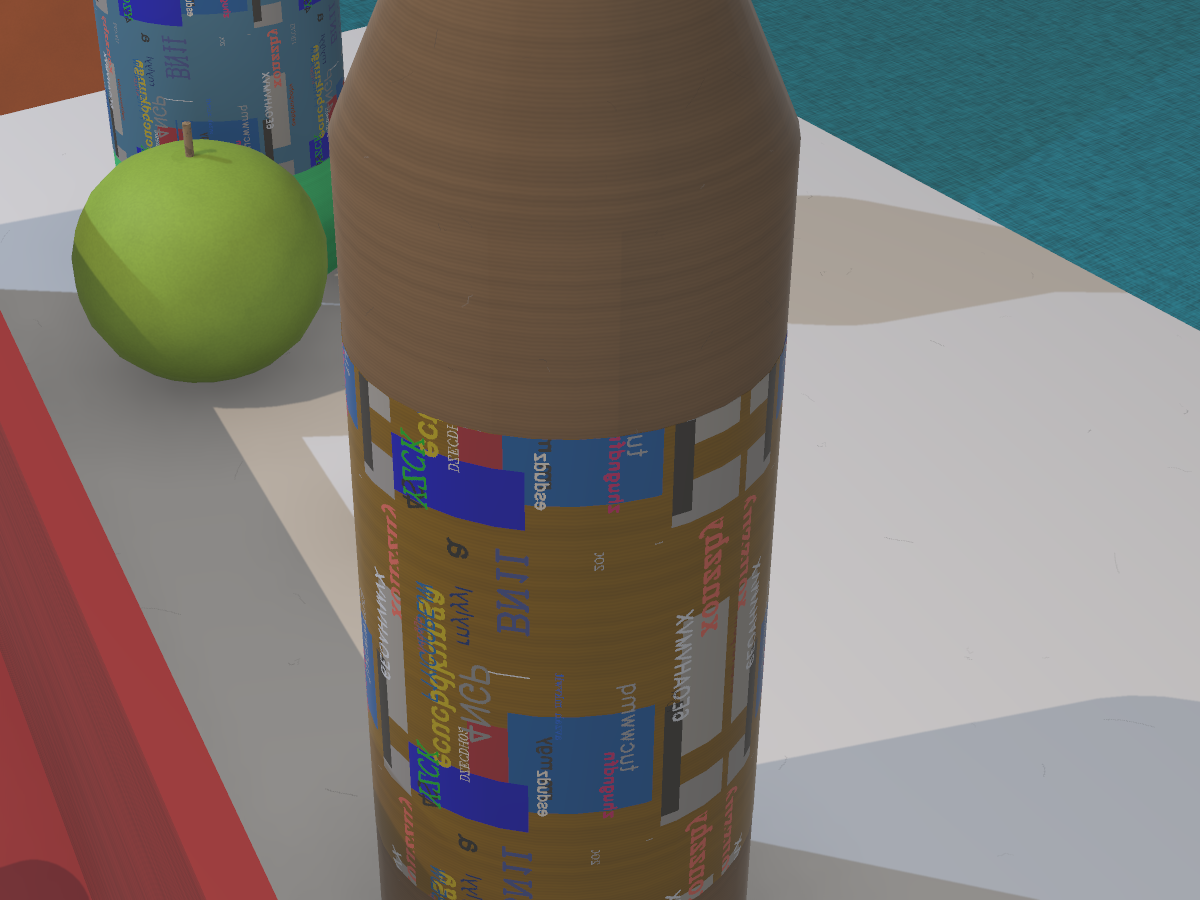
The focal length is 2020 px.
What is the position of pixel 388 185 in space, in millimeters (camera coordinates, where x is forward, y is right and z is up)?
(303, -32, 40)

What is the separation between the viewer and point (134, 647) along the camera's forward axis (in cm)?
31.8

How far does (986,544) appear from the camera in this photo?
0.547 m

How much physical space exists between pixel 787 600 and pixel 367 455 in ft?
0.688

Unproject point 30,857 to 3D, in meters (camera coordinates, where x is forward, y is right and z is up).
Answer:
(0.441, -0.124, -0.089)

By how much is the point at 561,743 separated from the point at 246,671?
6.71 inches

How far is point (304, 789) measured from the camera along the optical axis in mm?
464

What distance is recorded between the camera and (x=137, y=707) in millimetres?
306

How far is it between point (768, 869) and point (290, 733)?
119 mm

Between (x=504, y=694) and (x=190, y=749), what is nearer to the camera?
(x=190, y=749)

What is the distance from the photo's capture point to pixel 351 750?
0.476 meters

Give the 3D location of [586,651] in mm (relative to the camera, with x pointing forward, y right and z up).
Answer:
(338, -2, -34)

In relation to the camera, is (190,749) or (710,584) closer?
(190,749)

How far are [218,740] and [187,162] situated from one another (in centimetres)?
18.5

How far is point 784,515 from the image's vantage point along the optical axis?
557 mm

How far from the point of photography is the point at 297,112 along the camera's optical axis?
63.0 centimetres

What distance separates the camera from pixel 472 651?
34.2 cm

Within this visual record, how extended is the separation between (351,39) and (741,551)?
21.27 inches

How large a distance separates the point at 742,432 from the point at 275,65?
33.2 centimetres

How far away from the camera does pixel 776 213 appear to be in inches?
12.39

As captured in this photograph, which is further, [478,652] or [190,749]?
[478,652]
